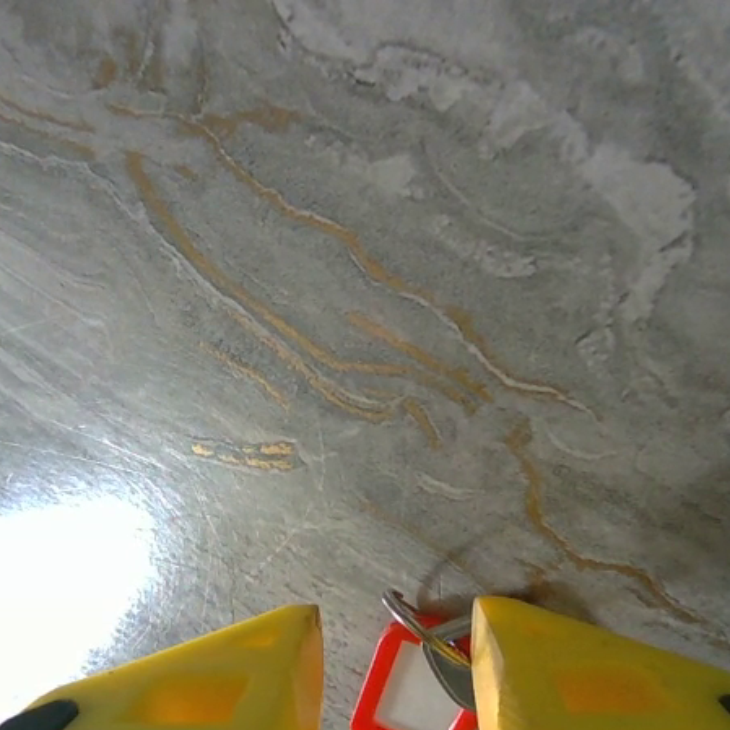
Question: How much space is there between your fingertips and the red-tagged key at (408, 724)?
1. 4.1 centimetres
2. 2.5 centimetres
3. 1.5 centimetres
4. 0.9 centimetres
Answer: 1.

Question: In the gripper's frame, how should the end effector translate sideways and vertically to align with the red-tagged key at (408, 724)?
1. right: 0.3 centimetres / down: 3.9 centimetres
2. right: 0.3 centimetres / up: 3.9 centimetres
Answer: 1.

